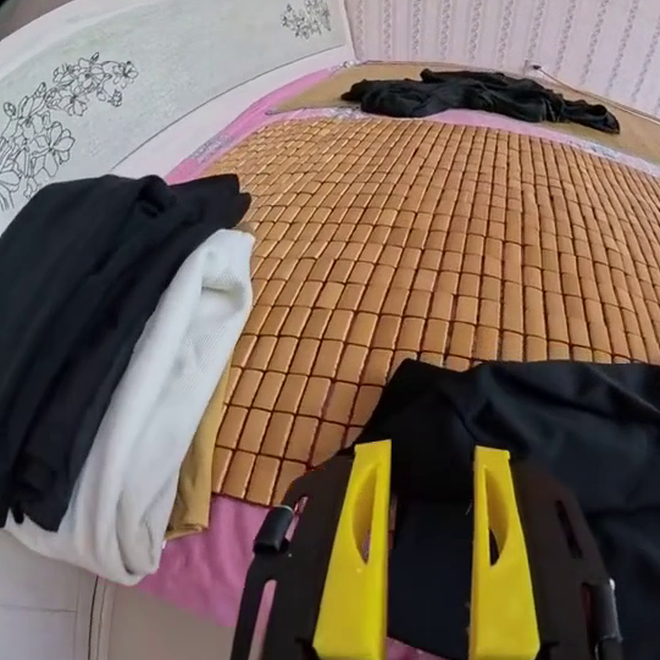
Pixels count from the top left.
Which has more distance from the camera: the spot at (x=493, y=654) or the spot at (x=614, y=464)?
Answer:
The more distant is the spot at (x=614, y=464).
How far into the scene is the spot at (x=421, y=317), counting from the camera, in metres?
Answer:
0.337 m, roughly.
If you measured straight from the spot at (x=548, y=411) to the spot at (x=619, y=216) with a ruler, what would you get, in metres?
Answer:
roughly 0.461 m
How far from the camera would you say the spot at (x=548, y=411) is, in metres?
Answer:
Roughly 0.226 m.
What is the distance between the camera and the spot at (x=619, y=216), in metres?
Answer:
About 0.444 m from the camera.
